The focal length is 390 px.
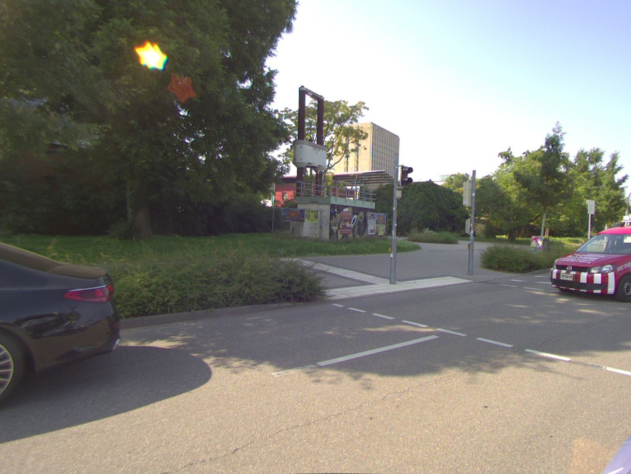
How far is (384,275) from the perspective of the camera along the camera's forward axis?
39.2 feet

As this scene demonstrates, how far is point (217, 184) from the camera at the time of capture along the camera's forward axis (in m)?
14.6

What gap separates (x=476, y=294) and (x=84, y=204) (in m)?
20.9

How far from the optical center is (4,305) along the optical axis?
3.33m

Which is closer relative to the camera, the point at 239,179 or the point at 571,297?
the point at 571,297

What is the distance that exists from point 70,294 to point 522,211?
118 ft

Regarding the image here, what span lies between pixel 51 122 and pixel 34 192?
64.0 feet

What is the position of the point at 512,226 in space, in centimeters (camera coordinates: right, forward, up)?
(1936, 3750, 98)

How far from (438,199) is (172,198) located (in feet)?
94.3

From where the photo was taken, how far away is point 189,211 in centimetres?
2227

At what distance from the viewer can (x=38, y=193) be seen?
70.4 ft

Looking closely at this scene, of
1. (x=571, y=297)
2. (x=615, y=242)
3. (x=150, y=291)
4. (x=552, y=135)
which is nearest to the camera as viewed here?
(x=150, y=291)

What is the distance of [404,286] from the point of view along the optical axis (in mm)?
10130

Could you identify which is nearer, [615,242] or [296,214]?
[615,242]

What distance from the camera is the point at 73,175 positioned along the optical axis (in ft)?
78.8

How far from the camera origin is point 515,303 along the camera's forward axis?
319 inches

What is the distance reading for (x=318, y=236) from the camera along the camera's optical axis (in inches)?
805

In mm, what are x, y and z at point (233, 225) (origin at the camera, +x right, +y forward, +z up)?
(-5847, 28324, 777)

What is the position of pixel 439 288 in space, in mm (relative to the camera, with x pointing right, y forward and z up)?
(3268, 10120, -1295)

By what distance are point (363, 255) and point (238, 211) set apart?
1375cm

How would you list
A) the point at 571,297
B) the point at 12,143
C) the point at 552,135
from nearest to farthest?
1. the point at 12,143
2. the point at 571,297
3. the point at 552,135

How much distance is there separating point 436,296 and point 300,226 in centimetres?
1413

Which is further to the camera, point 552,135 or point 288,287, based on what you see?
point 552,135
